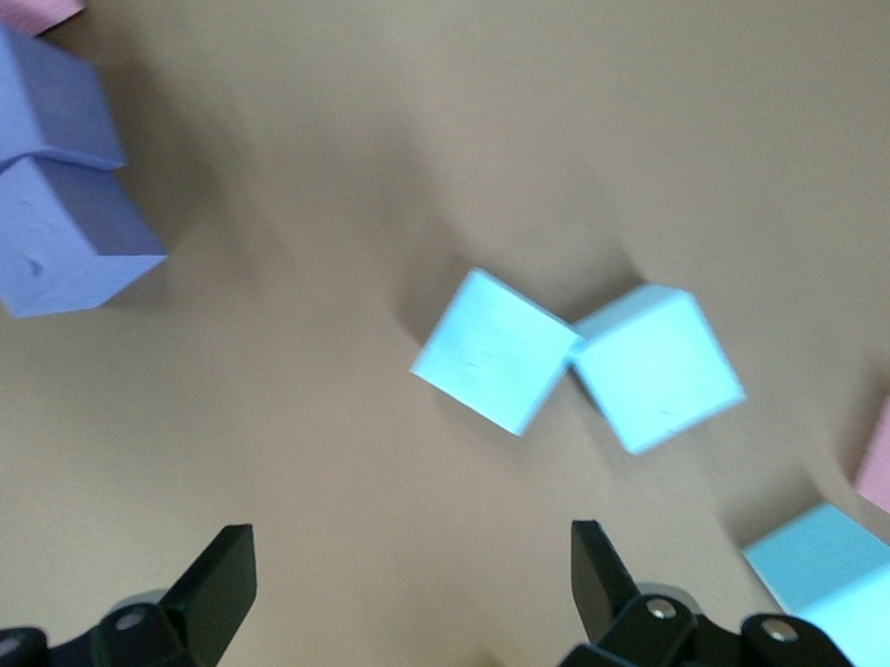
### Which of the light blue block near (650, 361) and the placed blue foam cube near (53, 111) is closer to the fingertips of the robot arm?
the light blue block

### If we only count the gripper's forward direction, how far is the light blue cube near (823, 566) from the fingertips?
around 110 mm

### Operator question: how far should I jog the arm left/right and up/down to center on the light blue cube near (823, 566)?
212 mm to the right, 77 mm down

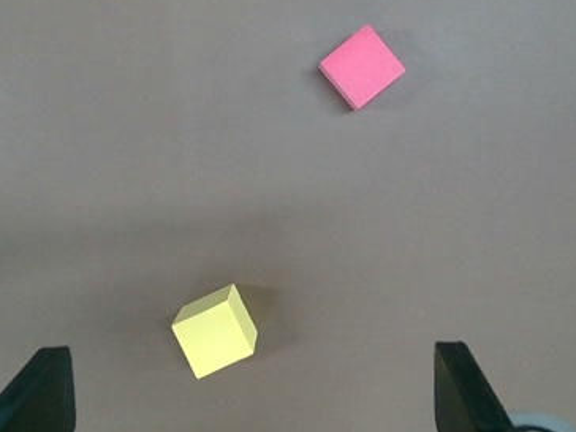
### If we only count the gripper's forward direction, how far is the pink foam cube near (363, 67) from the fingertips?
around 436 mm

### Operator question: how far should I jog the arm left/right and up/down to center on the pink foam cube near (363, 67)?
80 mm to the right, 72 mm up

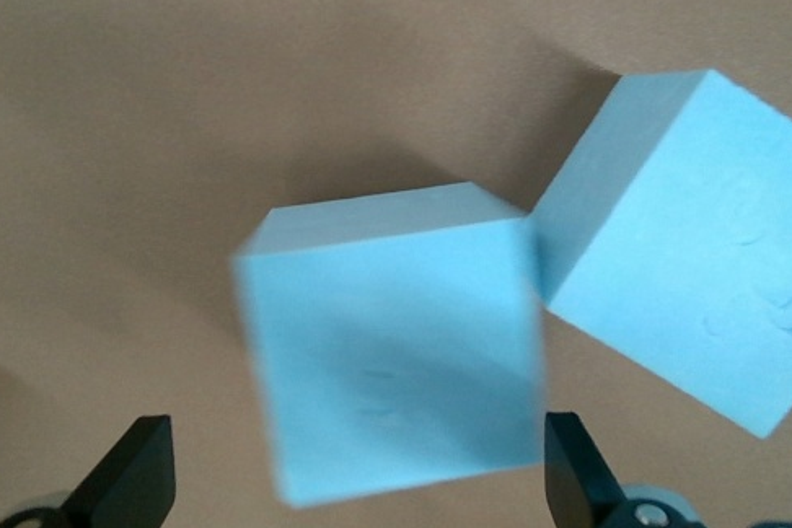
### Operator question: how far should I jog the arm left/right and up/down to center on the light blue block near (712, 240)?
77 mm to the right, 53 mm up

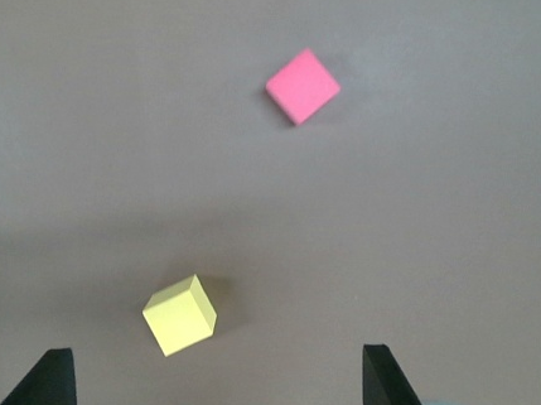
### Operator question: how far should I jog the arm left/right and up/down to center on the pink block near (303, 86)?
71 mm to the right, 115 mm up

